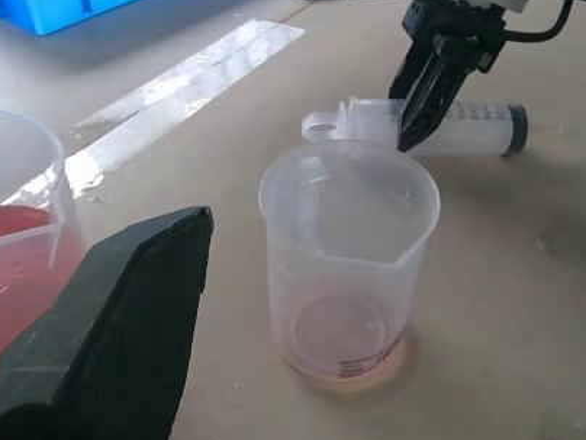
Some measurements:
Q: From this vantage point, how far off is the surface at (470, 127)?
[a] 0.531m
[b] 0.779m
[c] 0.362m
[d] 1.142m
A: [c]
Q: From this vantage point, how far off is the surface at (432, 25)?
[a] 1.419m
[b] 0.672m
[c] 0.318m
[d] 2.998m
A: [c]
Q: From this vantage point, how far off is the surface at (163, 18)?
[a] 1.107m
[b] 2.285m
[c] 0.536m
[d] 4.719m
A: [c]
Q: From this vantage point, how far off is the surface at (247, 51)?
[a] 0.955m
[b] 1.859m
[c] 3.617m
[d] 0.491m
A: [d]
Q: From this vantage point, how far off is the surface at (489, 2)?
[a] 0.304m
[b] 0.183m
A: [a]
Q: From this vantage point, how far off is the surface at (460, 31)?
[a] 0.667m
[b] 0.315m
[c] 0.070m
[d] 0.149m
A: [b]
